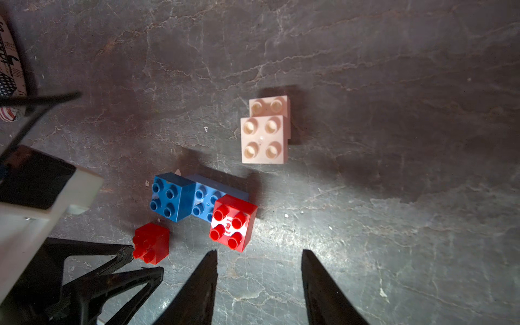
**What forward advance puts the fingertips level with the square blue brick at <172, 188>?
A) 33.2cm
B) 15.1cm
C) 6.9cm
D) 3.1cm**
C

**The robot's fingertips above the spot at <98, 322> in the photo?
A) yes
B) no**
A

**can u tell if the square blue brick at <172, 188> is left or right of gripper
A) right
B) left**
B

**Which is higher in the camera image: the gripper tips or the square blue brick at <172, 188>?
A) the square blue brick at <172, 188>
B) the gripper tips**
A

